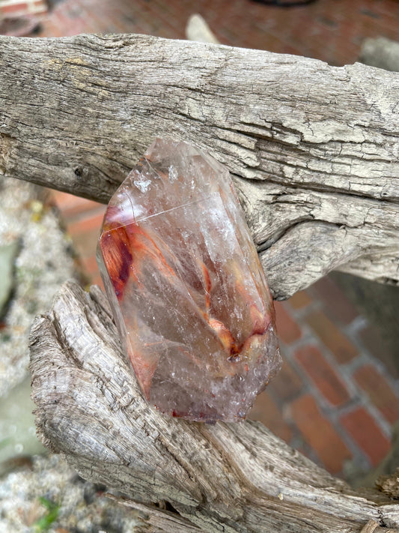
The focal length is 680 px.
From the lens, point (x=394, y=265) is about 25 centimeters away.
From the lens, the quartz crystal is about 22 centimeters away.
From the lens, point (x=157, y=70) is about 24 centimeters away.
From the lens, point (x=346, y=253) is about 24 centimeters away.
From the lens, point (x=333, y=178) is about 23 centimeters away.
